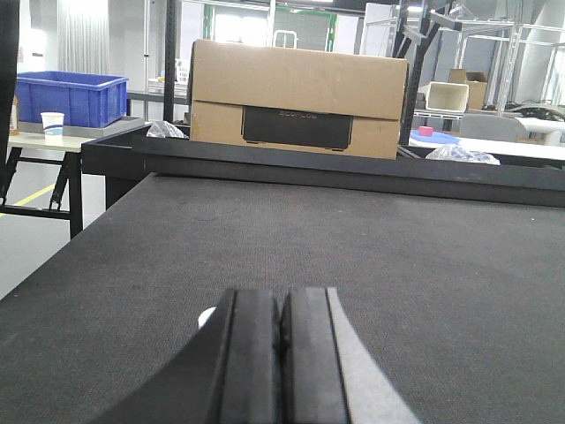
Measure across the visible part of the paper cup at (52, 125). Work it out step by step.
Real span ≈ 9.2 cm
Edge pixels: (52, 112), (52, 140)
Span in pixels = 140 - 112 = 28 px
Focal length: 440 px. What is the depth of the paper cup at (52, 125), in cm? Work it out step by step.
Distance = focal length * real span / span in pixels = 440 * 9.2 / 28 = 144.6 cm
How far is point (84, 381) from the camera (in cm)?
33.0
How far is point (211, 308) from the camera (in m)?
0.43
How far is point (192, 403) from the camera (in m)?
0.07
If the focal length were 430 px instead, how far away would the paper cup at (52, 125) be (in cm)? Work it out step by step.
Distance = focal length * real span / span in pixels = 430 * 9.2 / 28 = 141.3 cm
